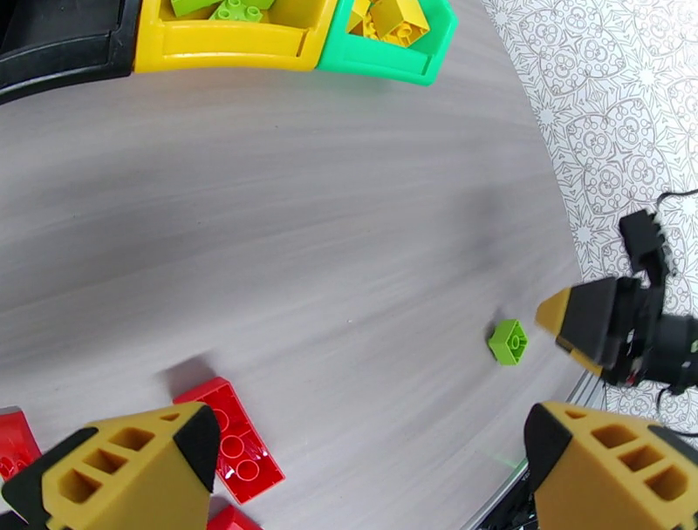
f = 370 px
To centre the green lego at (507, 343), which direction would be productive to pan, left or right? right
If something moved straight from the lens to each object at the same pace, which trip, to the red lego at (248, 470) or the green lego at (507, 343), would be quicker? the red lego
If a flashlight at the green lego at (507, 343) were aimed straight at the red lego at (248, 470), which way across the photo would its beam point, left or right? left
Starting at the camera, which would the arm touch after the shorter straight move, the green lego at (507, 343) or the red lego at (248, 470)? the red lego
